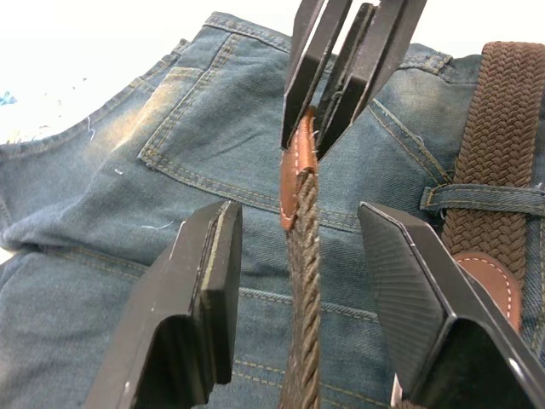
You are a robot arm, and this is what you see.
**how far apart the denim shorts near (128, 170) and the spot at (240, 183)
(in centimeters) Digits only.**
7.0

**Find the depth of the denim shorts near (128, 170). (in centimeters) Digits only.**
20.8

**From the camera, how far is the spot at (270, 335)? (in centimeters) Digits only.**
16.5

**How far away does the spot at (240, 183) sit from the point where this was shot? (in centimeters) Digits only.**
21.1

